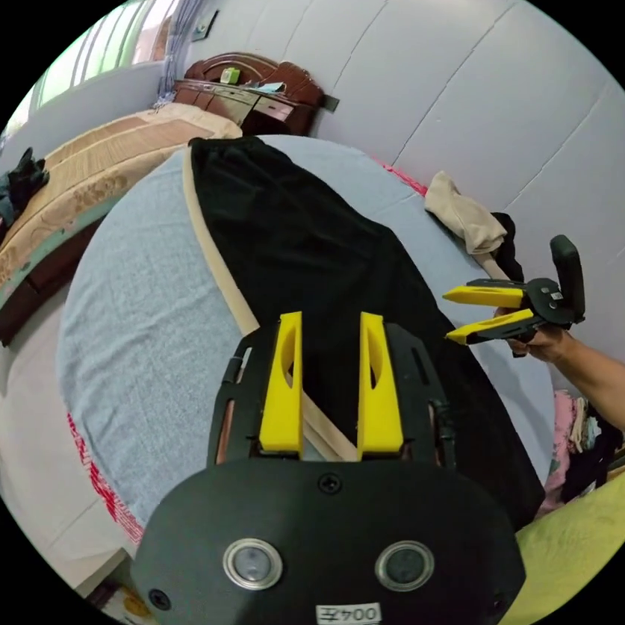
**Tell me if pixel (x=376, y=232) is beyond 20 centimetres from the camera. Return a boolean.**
True

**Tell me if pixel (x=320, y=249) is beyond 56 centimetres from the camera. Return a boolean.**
False

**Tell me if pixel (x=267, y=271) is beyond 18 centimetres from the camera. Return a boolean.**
True

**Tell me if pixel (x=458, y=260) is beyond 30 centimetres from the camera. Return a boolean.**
True

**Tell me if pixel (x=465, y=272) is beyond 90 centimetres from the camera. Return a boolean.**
False

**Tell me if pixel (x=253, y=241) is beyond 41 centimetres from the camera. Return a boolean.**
False

